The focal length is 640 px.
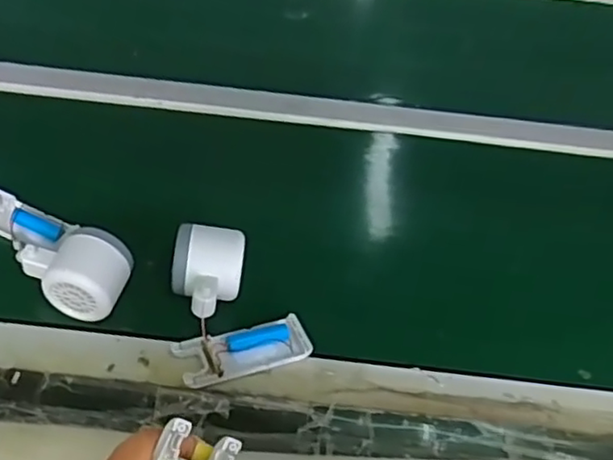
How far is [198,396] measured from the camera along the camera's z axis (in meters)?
0.461

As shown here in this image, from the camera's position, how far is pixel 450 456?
1.527ft

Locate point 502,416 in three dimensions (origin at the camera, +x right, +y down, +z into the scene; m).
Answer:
(0.147, 0.144, 0.499)

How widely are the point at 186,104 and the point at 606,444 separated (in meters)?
0.498

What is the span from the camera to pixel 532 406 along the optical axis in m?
0.509

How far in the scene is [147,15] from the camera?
3.211ft

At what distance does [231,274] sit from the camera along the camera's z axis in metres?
0.508

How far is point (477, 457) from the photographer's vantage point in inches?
18.45

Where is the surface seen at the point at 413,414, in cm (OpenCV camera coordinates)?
(7.9, 14.0, 48.4)

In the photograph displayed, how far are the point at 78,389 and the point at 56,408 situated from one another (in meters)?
0.021

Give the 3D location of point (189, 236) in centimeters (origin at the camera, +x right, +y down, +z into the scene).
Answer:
(-9.4, 0.6, 50.2)

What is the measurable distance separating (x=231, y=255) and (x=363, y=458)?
18.4 centimetres

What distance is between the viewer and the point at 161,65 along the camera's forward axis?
1030 millimetres

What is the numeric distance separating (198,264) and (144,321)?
6.8cm

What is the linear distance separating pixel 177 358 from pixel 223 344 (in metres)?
0.037

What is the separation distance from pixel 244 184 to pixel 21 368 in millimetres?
299

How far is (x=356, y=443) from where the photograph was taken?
18.23 inches

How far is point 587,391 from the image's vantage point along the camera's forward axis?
533 mm
